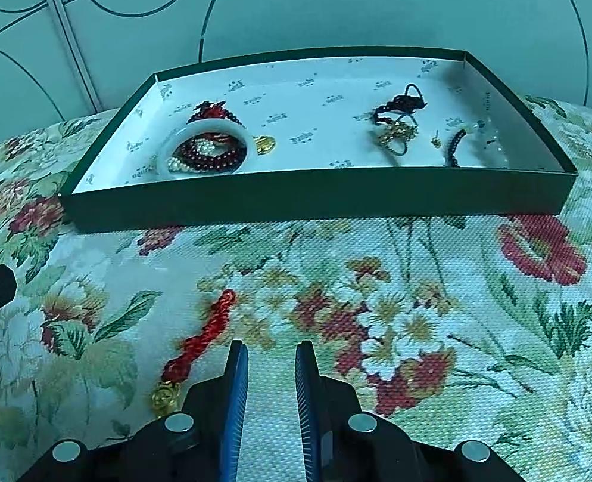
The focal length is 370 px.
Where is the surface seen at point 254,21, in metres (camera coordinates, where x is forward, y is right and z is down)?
(0.348, -0.042, -0.239)

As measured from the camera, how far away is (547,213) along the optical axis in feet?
0.654

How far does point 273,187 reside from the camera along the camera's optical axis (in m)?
0.195

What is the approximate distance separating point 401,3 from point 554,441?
39.3 cm

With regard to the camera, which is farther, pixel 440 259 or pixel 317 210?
pixel 317 210

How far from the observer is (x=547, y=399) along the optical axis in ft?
0.409

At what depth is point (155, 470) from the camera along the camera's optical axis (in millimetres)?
58

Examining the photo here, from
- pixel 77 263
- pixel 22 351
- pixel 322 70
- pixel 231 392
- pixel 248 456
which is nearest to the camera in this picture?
pixel 231 392

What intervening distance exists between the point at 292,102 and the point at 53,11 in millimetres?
333

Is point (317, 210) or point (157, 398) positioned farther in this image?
point (317, 210)

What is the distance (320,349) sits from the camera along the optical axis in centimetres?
15.6

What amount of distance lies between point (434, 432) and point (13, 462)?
0.201m

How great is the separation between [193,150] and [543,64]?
16.31 inches

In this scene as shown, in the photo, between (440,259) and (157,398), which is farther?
(440,259)

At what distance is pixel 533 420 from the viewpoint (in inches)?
4.74

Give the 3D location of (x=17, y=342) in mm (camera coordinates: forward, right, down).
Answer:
(169, -168, 59)

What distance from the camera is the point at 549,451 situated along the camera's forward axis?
108mm

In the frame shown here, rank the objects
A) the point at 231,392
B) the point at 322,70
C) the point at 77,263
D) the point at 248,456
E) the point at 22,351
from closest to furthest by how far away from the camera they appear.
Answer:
the point at 231,392 → the point at 248,456 → the point at 22,351 → the point at 77,263 → the point at 322,70

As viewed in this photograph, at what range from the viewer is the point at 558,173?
0.175m

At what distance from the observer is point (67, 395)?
146mm

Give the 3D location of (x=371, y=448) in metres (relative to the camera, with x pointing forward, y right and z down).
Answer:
(0.068, 0.017, 0.044)

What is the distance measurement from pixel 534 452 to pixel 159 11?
0.483 meters

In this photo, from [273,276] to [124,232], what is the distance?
0.109 meters
